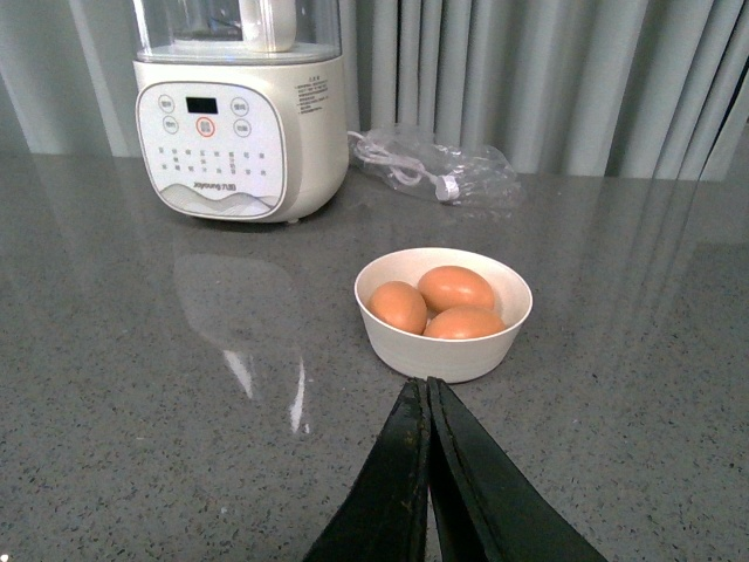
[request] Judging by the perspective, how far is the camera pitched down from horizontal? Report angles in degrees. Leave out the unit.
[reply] 30
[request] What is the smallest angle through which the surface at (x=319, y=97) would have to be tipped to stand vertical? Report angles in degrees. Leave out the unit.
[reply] 2
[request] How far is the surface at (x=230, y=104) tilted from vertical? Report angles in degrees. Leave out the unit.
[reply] 1
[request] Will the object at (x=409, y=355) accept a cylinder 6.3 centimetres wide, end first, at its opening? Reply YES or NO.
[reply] YES
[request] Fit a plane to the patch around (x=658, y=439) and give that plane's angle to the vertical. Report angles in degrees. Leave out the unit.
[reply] 90
